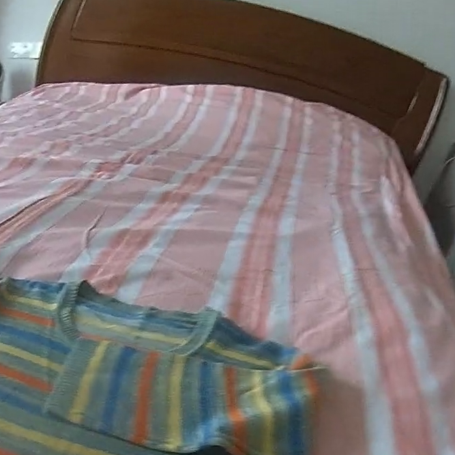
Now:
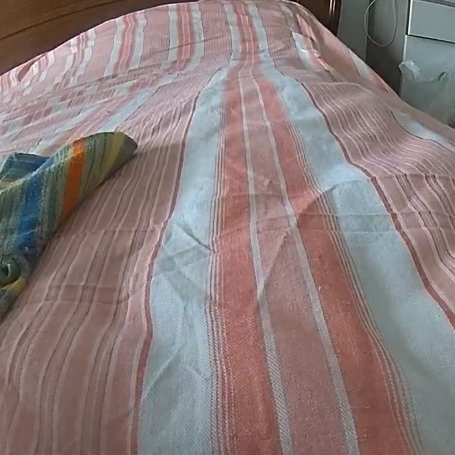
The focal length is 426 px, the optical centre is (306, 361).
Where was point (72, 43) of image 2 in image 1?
[188, 90]
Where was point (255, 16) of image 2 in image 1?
[356, 145]
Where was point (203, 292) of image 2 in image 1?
out of view
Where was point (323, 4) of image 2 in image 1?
[410, 146]
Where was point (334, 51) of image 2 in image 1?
[412, 211]
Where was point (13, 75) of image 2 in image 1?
[123, 90]
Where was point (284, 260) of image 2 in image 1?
out of view
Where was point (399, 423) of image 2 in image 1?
out of view
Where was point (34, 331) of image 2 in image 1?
out of view
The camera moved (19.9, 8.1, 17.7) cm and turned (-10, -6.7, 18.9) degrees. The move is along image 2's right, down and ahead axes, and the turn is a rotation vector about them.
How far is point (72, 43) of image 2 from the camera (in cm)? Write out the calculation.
Match in image 1: (188, 90)
Lens distortion: too large to triangulate
Depth by eye ≈ 101.5 cm
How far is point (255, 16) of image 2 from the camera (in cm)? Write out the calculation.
Match in image 1: (356, 145)
Lens distortion: too large to triangulate
Depth by eye ≈ 104.4 cm
